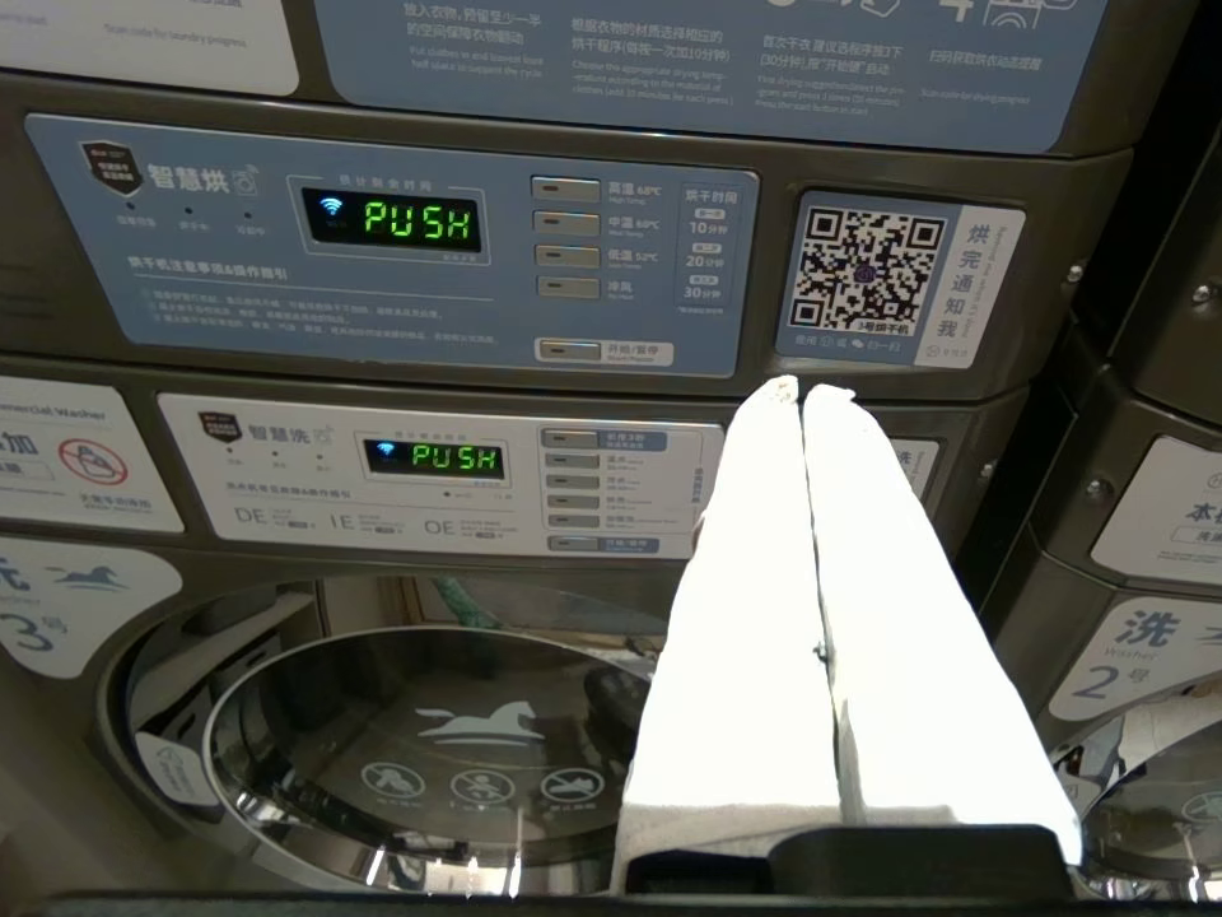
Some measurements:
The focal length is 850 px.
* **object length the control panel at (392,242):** 11.0 inches
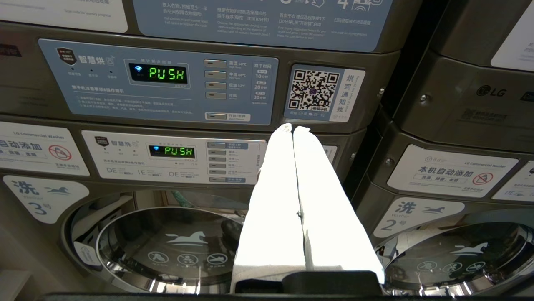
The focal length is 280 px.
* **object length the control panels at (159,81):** 11.0 inches
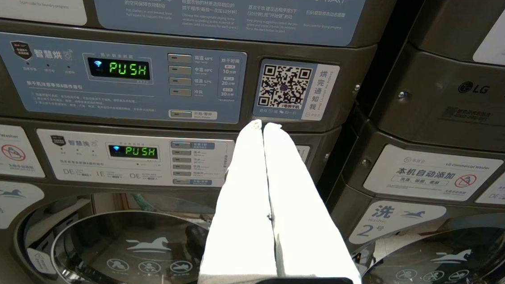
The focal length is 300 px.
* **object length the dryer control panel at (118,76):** 11.0 inches
